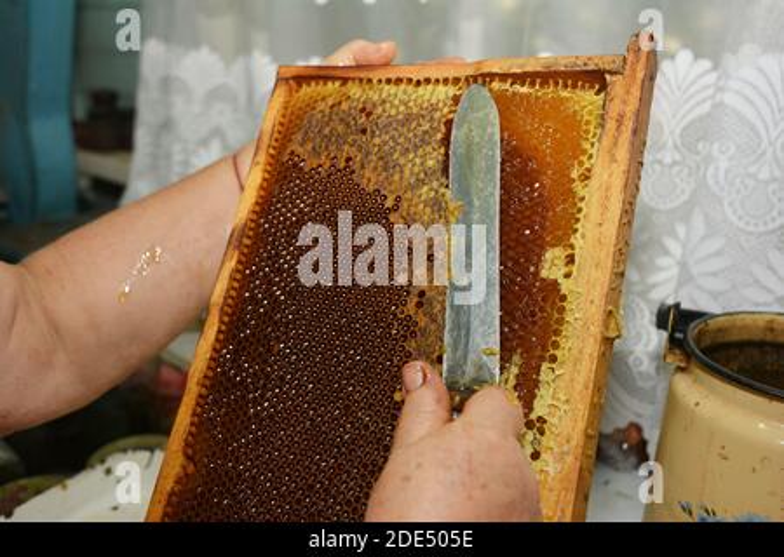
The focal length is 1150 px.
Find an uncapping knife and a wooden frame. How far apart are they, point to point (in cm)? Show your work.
Uncapping knife: pixel (473, 249), depth ≈ 88.0 cm
Wooden frame: pixel (594, 274), depth ≈ 84.2 cm
Gap in the image plane ≈ 8.9 cm
Depth gap = 88.0 - 84.2 = 3.8 cm
Straight-line distance = sqrt(gap in the image plane^2 + depth gap^2) = sqrt(8.9^2 + 3.8^2) = 9.7 cm
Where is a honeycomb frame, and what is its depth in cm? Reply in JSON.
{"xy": [560, 267], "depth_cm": 86.0}
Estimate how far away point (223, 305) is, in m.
0.932
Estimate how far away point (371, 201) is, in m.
0.940
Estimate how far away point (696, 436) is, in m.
0.973
